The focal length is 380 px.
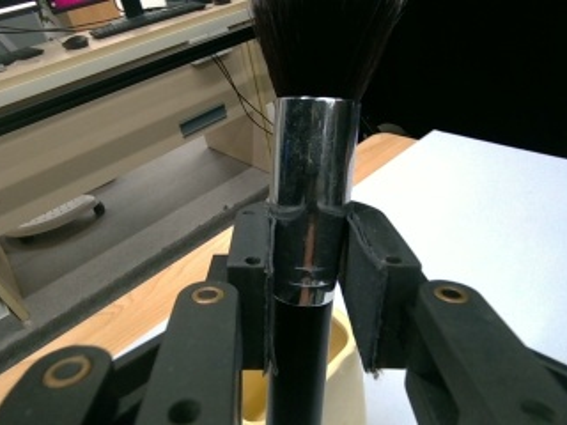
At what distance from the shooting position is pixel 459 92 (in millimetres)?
1271

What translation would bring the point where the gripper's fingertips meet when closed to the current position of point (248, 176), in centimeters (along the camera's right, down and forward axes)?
(-17.7, -18.5, 176.9)

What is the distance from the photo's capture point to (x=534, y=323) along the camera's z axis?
315 mm

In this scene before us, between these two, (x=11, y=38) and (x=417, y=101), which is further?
(x=11, y=38)

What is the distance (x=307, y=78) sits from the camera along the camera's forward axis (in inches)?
3.38

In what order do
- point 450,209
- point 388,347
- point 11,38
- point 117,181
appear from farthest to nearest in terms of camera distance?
1. point 117,181
2. point 11,38
3. point 450,209
4. point 388,347

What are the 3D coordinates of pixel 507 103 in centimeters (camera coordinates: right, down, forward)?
(66.6, -32.5, 116.3)

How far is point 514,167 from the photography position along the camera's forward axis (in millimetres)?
491

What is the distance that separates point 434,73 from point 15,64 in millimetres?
1376

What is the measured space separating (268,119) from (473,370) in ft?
5.473

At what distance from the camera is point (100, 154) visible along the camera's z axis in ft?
4.222

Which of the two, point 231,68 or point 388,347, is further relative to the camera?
point 231,68

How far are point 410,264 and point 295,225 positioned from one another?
0.029 m

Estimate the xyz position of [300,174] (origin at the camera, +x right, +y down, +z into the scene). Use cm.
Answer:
(0.4, -0.9, 9.1)

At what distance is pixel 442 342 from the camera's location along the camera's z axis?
62mm

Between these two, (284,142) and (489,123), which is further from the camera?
(489,123)

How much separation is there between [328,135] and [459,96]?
1368 millimetres

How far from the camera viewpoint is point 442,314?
2.61 inches

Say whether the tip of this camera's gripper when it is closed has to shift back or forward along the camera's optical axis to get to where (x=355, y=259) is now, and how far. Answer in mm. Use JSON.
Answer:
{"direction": "back", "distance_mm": 22}

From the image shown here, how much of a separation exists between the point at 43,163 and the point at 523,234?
1.288 metres

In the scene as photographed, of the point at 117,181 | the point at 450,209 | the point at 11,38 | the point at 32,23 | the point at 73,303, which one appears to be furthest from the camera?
the point at 117,181

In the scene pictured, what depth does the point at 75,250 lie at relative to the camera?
160.7 centimetres

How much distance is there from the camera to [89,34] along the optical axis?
1358 millimetres

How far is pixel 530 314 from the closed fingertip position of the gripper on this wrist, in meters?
0.298

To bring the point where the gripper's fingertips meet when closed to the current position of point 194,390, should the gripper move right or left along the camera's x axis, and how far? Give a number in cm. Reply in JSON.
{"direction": "left", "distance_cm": 1.7}

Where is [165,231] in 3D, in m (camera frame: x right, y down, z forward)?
(-0.506, 0.080, 1.623)

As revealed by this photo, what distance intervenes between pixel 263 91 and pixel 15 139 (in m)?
0.906
